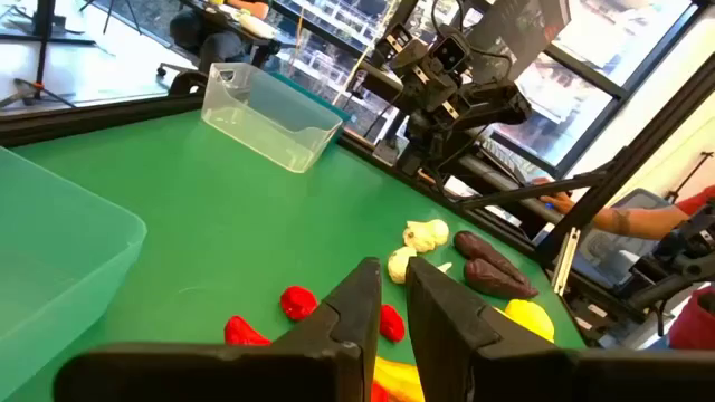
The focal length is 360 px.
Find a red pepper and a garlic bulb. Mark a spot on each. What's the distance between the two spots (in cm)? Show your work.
Red pepper: at (298, 303), depth: about 30.3 cm
Garlic bulb: at (398, 260), depth: about 43.5 cm
Offset in the image plane: about 9.8 cm
Depth offset = 43.5 - 30.3 = 13.2 cm
Straight-line distance = sqrt(offset in the image plane^2 + depth offset^2) = sqrt(9.8^2 + 13.2^2) = 16.4 cm
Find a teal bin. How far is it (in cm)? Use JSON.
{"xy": [70, 235], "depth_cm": 22.7}
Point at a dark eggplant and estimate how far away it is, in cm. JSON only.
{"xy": [485, 278], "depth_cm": 51.2}
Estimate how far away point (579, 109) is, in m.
3.26
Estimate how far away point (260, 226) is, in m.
0.39
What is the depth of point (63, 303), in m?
0.17
